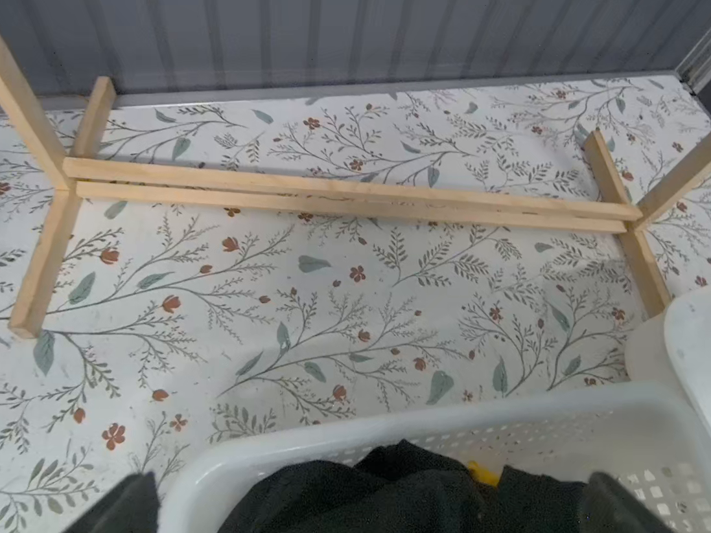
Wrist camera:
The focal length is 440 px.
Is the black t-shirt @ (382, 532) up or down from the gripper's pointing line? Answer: down
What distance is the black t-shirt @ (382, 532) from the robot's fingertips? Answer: 12.5cm
